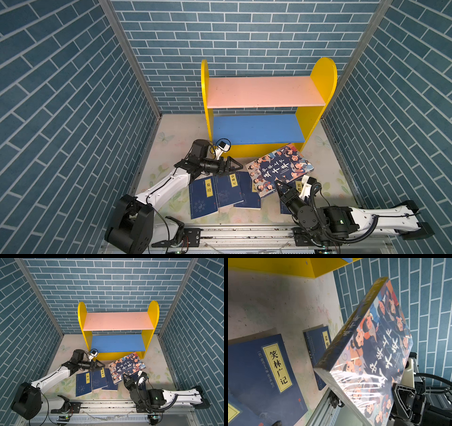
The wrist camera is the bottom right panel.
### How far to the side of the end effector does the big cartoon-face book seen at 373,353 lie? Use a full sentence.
Lining my fingers up with the big cartoon-face book seen at 373,353 takes a sideways move of 6.0 cm right.

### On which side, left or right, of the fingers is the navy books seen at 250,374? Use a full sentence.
With respect to the fingers, the navy books seen at 250,374 is located on the left.

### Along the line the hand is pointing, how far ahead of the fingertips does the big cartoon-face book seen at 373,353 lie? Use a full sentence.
The along-axis distance from the fingertips to the big cartoon-face book seen at 373,353 works out to 10.9 cm.

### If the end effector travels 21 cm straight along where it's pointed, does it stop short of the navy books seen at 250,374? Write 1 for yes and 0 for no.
0

